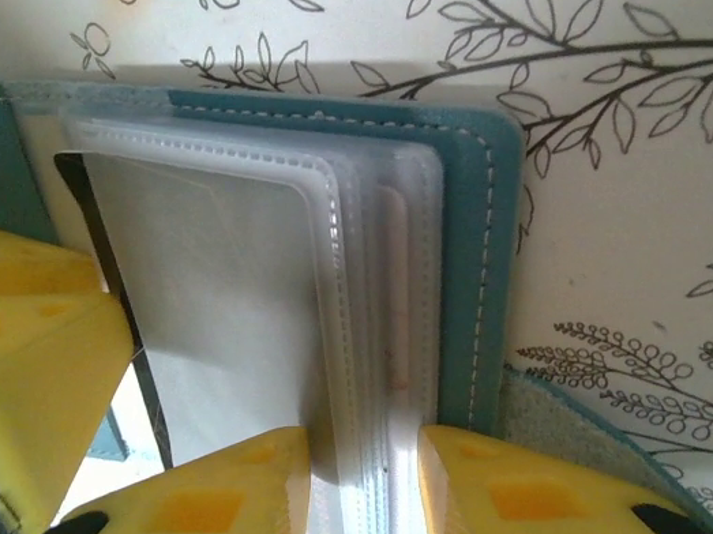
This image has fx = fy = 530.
What's the depth of the point at x=229, y=328 in this frame? I need it in centimetres. 9.3
From this vantage point, how far off is the point at x=288, y=101? I need it in centimetres. 7.9
depth from camera for the point at x=156, y=263
I need it in centimetres. 9.4
What's the depth to the point at x=0, y=384? I need it in centimetres. 7.6
The point at x=288, y=101 and the point at x=338, y=224: distance? I need it in centimetres. 2.3
Find the distance between the point at x=338, y=224 and the camera. I need it in centimetres. 6.9
